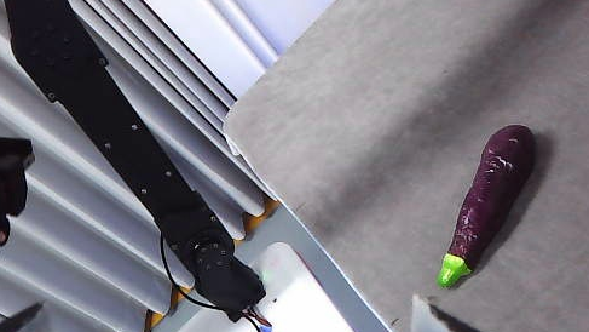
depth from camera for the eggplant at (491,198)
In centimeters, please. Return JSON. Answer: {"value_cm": 49.3}
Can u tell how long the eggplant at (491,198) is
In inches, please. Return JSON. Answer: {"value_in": 6.3}
